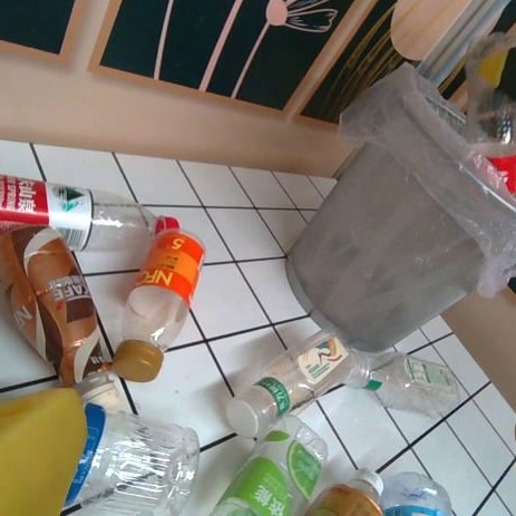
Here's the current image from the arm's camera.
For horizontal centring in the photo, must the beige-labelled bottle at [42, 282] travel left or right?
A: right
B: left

A

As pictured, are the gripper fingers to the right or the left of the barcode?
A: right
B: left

A

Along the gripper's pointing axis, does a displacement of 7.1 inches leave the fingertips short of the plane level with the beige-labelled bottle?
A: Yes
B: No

A

